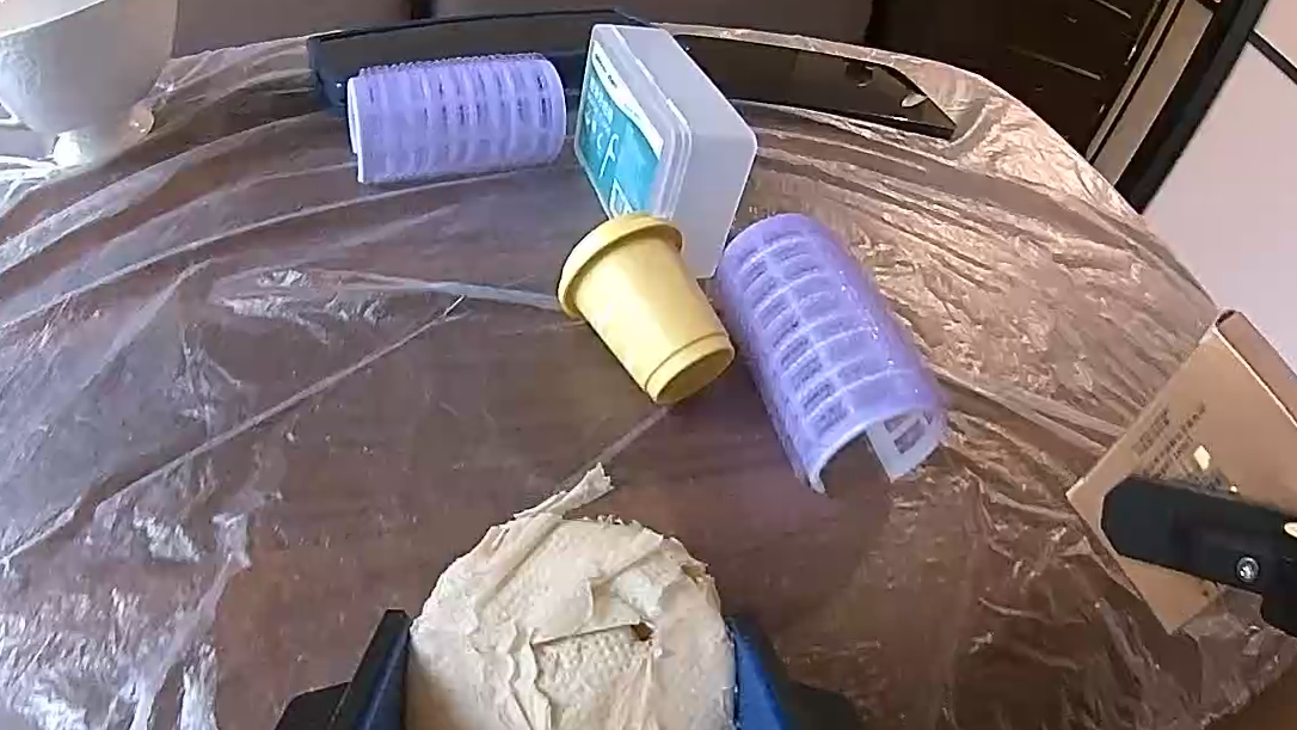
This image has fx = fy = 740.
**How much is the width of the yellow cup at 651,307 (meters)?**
0.027 m.

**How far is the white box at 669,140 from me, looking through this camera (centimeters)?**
16.9 cm.

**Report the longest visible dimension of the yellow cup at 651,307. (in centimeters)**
4.5 cm.

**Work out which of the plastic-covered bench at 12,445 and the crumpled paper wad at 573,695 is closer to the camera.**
The crumpled paper wad.

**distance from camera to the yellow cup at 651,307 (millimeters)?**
165 mm.

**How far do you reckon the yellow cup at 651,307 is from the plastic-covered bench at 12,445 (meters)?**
0.161 m.

